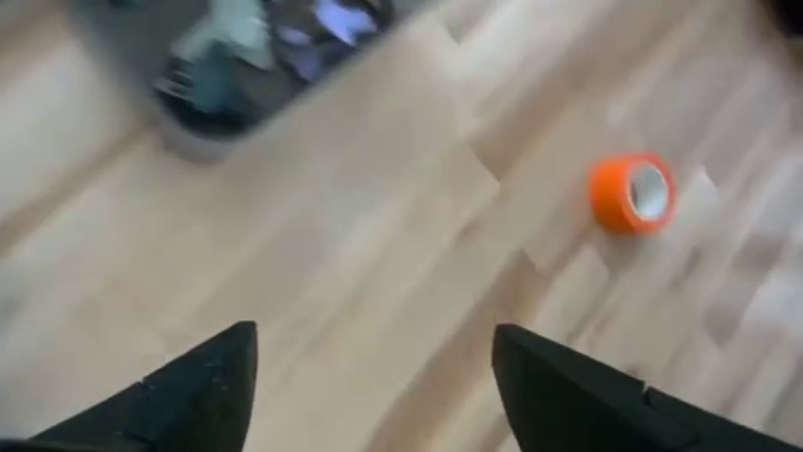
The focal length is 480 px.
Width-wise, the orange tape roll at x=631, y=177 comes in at 6.8 centimetres.
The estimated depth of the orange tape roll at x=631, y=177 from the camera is 36.6 centimetres.
